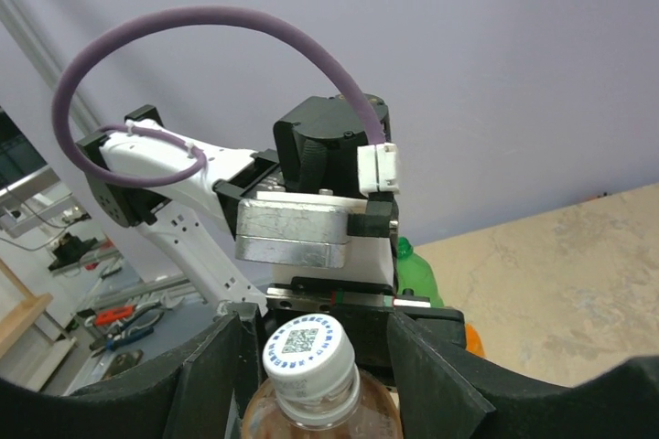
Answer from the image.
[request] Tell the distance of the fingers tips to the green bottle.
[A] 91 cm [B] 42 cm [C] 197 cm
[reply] [B]
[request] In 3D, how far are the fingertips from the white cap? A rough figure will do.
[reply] 2 cm
